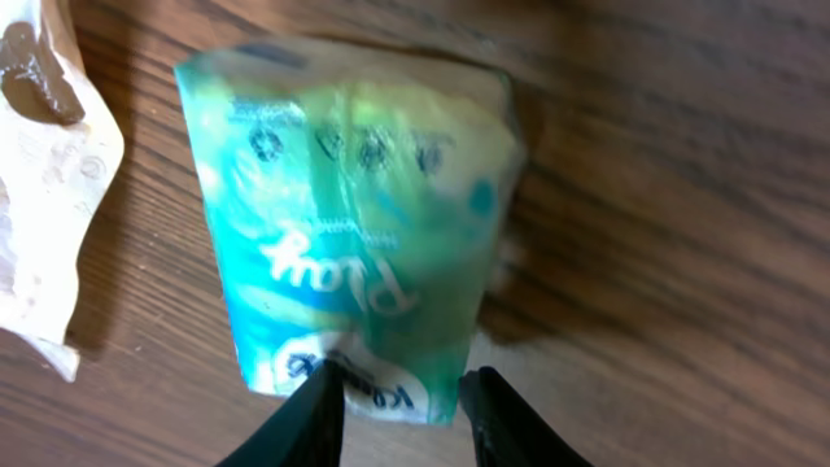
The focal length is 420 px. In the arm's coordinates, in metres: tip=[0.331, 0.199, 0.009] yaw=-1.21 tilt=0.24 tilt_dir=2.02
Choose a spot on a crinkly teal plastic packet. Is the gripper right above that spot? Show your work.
Crinkly teal plastic packet: pixel (358, 151)
Where the gripper would land: (410, 386)
Offset right in the picture ≈ -0.008 m
Offset up in the picture ≈ 0.054 m
Picture right, in the arm's axes = (cos(yaw), sin(yaw)) = (cos(-1.21), sin(-1.21)) = (0.353, -0.936)
Picture up, in the arm's axes = (-sin(yaw), cos(yaw)) = (0.936, 0.353)
Move = offset right × picture right + offset up × picture up = -0.008 × (0.353, -0.936) + 0.054 × (0.936, 0.353) = (0.048, 0.027) m
Target = tip + move = (0.331, 0.199) + (0.048, 0.027) = (0.379, 0.226) m
Distance to move = √(0.048² + 0.027²) = 0.055 m
Lined up (within 0.02 m)? 0.055 ≥ 0.02, so no
